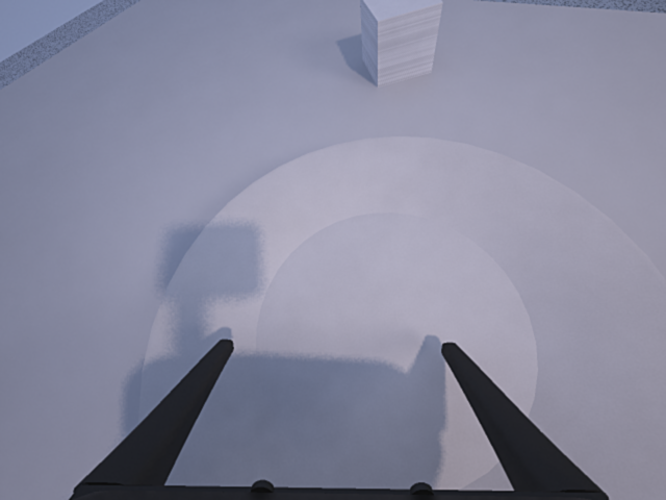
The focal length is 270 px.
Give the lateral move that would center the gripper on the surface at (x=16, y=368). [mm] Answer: Maybe 206 mm to the left.
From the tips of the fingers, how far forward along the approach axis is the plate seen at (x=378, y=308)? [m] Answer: Close to 0.026 m.
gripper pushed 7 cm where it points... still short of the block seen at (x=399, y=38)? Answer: Yes.
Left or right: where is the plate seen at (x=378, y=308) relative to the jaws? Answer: Right, as far as I can tell.
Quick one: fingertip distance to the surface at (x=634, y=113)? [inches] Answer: Distance is 10.6 in.
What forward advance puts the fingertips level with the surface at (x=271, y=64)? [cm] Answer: Around 24.1 cm to go.
